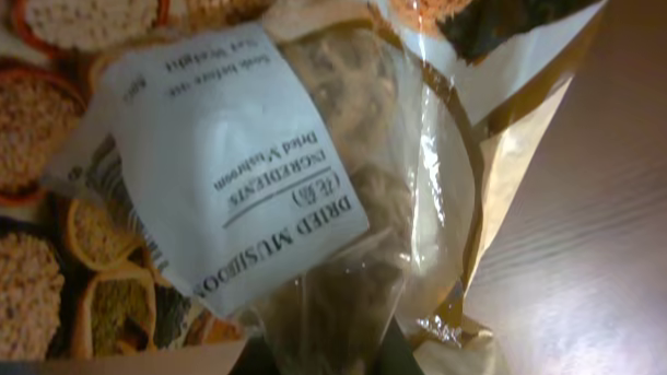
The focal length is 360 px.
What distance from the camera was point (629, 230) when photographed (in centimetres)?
22.8

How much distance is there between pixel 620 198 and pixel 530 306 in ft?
0.295

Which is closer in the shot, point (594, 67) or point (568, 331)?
point (594, 67)

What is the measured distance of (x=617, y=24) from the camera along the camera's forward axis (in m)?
0.213

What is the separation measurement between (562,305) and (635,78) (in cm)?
15.1

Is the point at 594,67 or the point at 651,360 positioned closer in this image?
the point at 594,67

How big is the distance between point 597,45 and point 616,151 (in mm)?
67

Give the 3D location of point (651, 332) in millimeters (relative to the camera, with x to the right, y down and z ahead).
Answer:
(209, 96, 235)

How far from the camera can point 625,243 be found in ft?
0.753

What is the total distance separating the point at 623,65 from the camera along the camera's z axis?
21.6cm

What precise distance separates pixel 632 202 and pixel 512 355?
0.128 metres

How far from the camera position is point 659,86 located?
216 millimetres

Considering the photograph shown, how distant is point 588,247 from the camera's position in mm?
232

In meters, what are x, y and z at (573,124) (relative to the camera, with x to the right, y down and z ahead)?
(0.151, -0.040, 0.223)

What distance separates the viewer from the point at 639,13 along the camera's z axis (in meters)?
0.211

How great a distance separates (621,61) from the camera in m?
0.216

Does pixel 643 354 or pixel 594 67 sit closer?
pixel 594 67

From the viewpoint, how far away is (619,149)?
22.2 cm

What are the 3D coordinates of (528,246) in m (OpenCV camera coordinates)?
(0.129, 0.039, 0.235)

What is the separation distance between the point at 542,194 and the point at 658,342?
0.413ft

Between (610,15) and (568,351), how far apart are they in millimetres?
217
